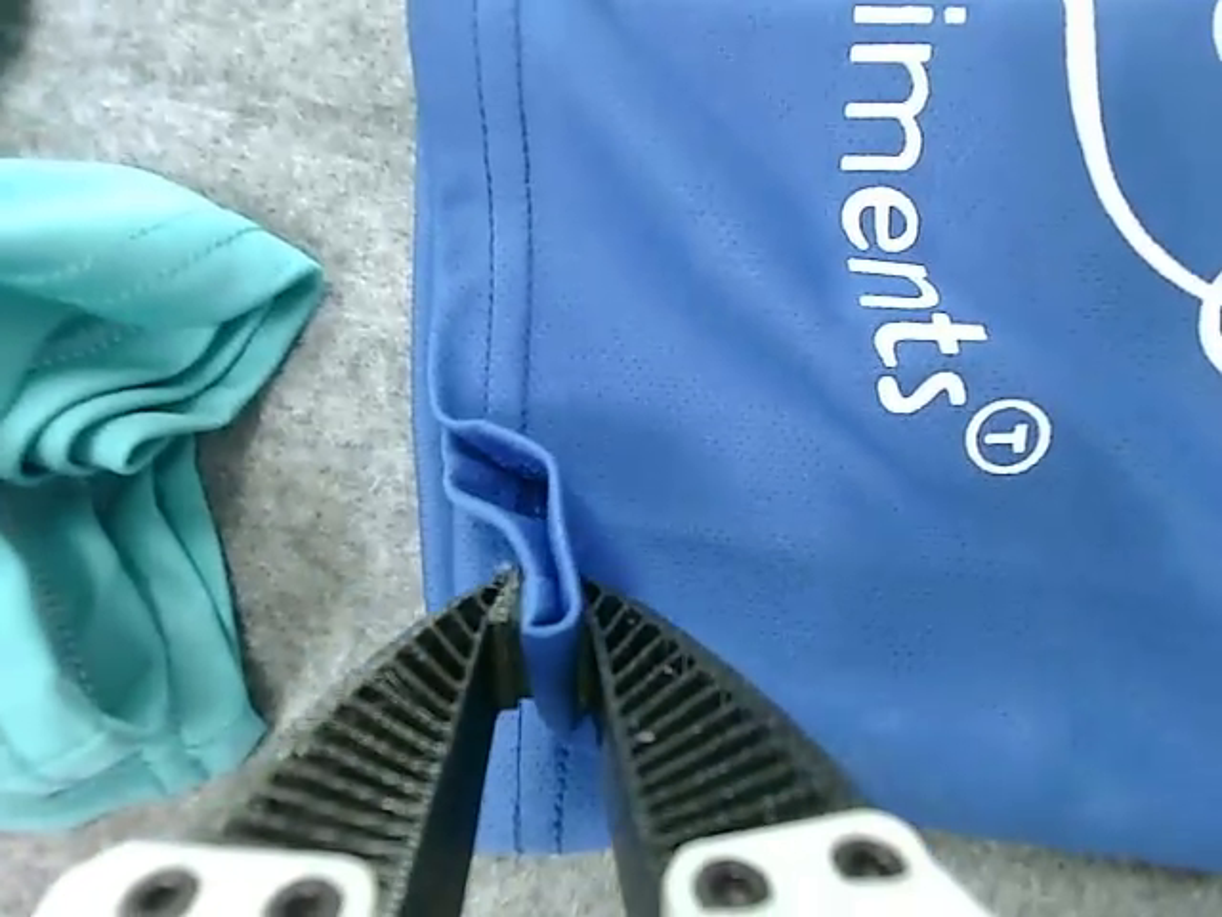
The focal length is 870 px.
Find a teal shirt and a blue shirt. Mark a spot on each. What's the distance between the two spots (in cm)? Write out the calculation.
Teal shirt: at (113, 478), depth ≈ 15.0 cm
Blue shirt: at (802, 381), depth ≈ 14.5 cm
Offset across the image ≈ 11.8 cm
Depth offset = 15.0 - 14.5 = 0.5 cm
Straight-line distance = √(offset across the image² + depth offset²) = √(11.8² + 0.5²) = 11.8 cm
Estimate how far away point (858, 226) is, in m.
0.146
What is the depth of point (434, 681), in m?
0.106
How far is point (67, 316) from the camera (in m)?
0.138
